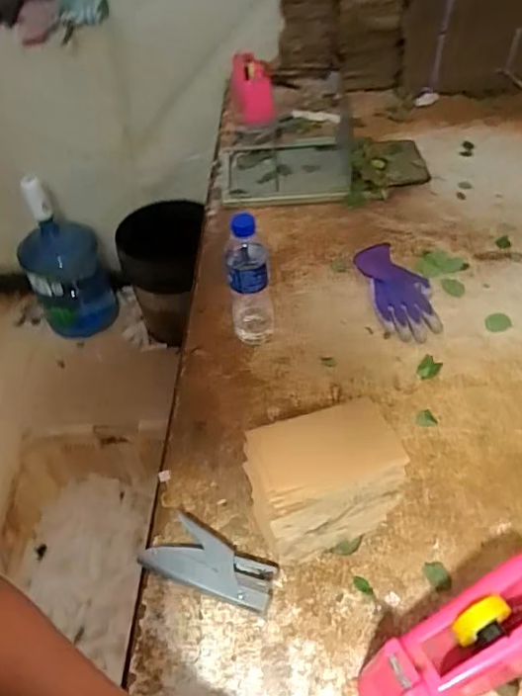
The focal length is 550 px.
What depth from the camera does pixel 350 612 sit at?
1.941 ft

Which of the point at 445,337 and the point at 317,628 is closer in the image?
the point at 317,628

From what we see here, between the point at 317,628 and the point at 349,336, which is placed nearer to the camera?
the point at 317,628

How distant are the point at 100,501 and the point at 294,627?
84.4 cm

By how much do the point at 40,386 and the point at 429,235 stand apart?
1452mm

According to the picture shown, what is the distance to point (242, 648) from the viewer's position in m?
0.57

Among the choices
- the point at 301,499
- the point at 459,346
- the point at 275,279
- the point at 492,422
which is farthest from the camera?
the point at 275,279

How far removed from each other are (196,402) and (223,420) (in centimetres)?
6.0

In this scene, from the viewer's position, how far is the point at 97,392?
191.4 cm

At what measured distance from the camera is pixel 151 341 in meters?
1.91

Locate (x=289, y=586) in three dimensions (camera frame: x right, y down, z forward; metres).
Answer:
(0.031, 0.266, 0.614)

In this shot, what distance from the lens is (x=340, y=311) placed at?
900mm

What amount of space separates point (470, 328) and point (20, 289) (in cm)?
168.8

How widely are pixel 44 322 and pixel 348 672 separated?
1765mm

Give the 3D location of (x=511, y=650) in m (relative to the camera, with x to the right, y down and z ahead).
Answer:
(0.223, 0.269, 0.491)

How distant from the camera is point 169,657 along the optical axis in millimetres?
567

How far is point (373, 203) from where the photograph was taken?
42.77 inches

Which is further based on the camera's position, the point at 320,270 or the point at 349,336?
the point at 320,270

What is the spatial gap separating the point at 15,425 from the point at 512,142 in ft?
5.50

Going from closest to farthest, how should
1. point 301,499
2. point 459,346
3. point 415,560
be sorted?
point 301,499 → point 415,560 → point 459,346

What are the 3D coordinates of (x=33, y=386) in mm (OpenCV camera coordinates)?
(-796, 133, 1926)

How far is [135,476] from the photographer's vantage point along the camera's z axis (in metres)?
1.38

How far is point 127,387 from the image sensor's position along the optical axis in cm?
192.2
